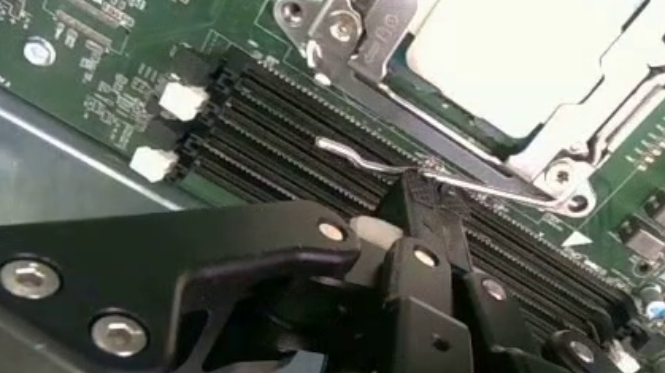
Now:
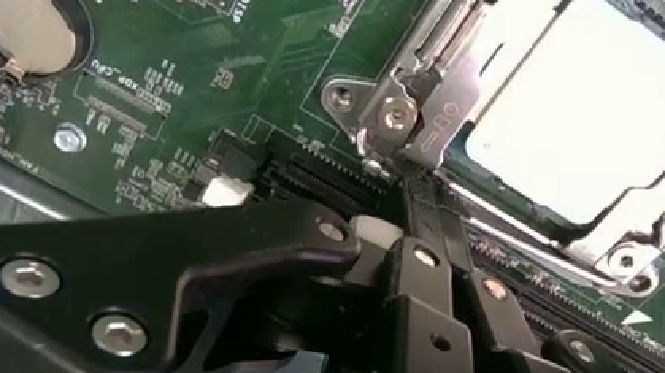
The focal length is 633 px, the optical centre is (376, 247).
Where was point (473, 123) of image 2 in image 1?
[413, 34]
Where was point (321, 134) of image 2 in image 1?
[274, 49]
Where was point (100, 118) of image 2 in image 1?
[68, 32]
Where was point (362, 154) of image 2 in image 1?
[312, 67]
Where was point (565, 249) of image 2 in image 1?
[504, 165]
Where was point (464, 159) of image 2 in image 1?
[406, 73]
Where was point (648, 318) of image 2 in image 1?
[588, 240]
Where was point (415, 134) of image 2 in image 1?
[359, 45]
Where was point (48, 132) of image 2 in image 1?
[19, 45]
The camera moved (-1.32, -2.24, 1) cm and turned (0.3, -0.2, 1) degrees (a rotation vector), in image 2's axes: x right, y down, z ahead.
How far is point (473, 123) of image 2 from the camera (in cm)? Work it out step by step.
Match in image 1: (413, 34)
Lens distortion: small
With the camera's turn undone = (413, 34) rotated by (-0.3, 0.2, -1) degrees = (411, 37)
Shift in y = 37 - 123 = -86 px
Pixels from centre = 37 - 247 = -210 px
Depth = (focal length * move down - pixels from centre * move ahead) / shift = (633 * (-2.24) - (-210) * 1) / (-86) = (-1417.92 - (-210)) / (-86) = -1207.92 / (-86) = 14.0 cm
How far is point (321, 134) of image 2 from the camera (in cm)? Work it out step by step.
Match in image 1: (274, 49)
Lens distortion: small
With the camera's turn undone = (274, 49) rotated by (-0.3, 0.2, -1) degrees = (273, 55)
Shift in y = 55 - 134 = -79 px
Pixels from centre = 55 - 247 = -192 px
Depth = (focal length * move down - pixels from centre * move ahead) / shift = (633 * (-2.24) - (-192) * 1) / (-79) = (-1417.92 - (-192)) / (-79) = -1225.92 / (-79) = 15.5 cm
